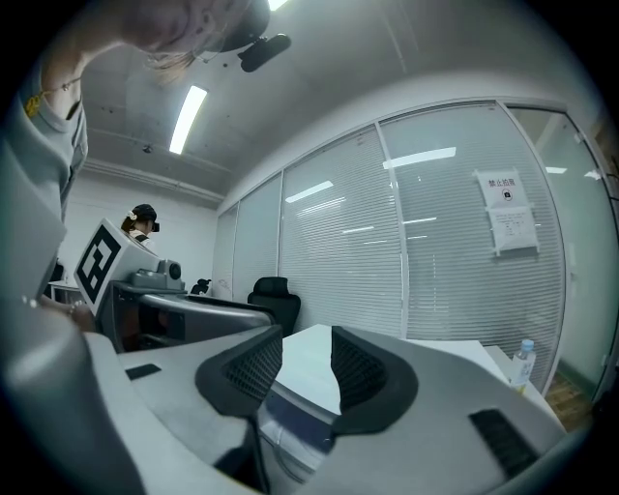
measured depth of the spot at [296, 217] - 51.3 in
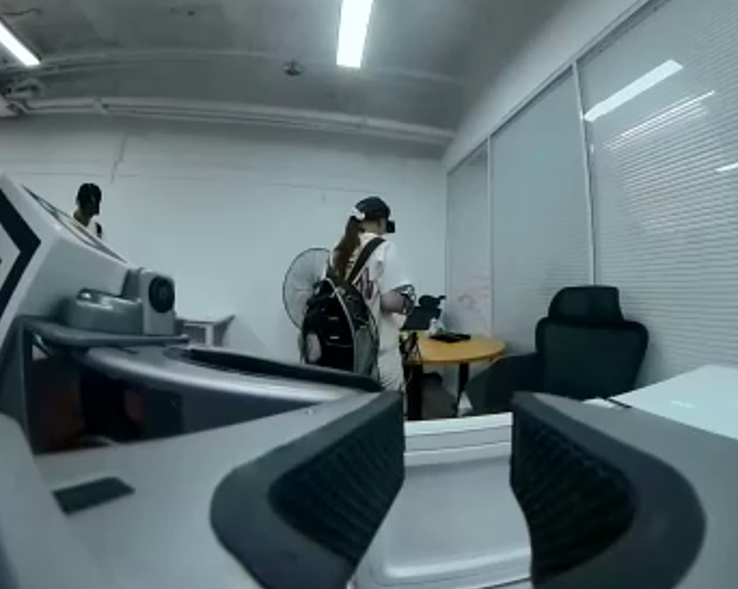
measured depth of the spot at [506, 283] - 81.3 in
